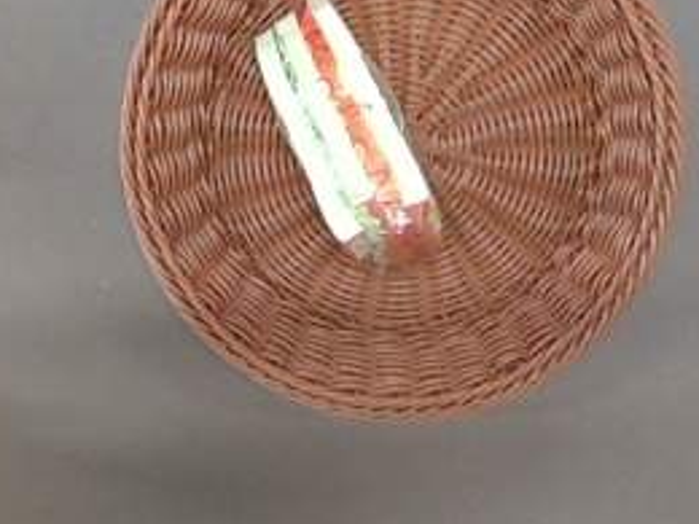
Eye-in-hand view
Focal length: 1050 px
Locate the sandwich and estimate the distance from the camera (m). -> [348, 133], 0.500m
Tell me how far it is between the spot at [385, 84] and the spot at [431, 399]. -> 0.173m
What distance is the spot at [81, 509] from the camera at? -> 0.650m
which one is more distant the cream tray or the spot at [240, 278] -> No cream tray in view, so I can't say.
